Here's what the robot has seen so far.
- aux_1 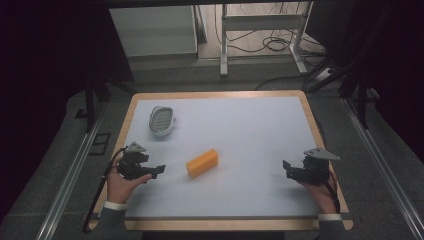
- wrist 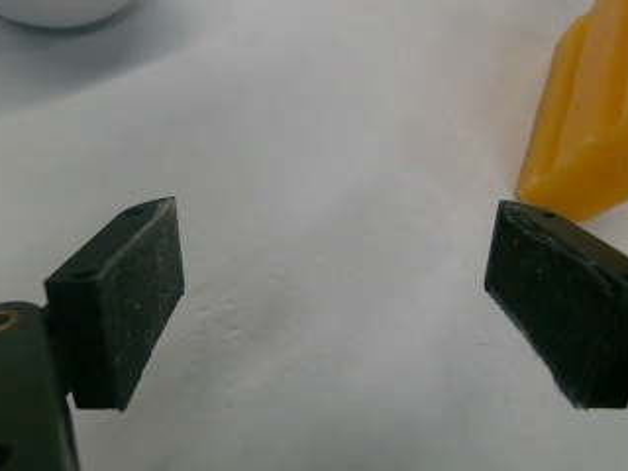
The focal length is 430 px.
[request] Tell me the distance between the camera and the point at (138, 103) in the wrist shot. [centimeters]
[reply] 17 centimetres
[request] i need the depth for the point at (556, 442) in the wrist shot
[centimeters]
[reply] 14 centimetres
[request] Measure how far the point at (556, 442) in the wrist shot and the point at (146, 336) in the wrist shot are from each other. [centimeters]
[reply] 14 centimetres
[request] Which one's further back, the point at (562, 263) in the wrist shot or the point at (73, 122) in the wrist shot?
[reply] the point at (73, 122) in the wrist shot
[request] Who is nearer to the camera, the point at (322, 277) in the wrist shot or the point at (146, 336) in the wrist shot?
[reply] the point at (146, 336) in the wrist shot
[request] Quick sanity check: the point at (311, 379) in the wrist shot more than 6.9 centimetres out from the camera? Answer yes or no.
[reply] yes
